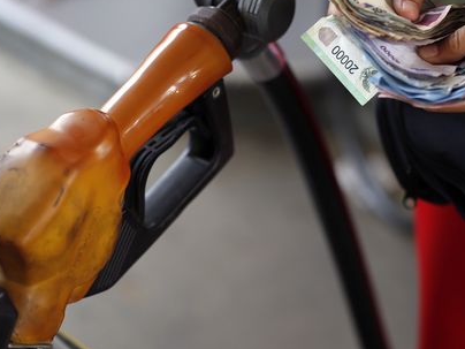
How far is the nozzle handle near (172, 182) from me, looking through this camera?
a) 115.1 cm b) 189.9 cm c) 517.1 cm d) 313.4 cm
a) 115.1 cm
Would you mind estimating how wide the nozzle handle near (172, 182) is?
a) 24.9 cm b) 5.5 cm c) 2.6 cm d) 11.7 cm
b) 5.5 cm
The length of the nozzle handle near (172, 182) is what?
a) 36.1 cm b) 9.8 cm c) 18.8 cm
c) 18.8 cm
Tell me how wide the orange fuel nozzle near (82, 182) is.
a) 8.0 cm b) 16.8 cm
a) 8.0 cm
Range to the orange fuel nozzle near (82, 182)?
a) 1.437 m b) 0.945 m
b) 0.945 m
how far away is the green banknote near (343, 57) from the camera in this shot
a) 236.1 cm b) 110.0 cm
b) 110.0 cm
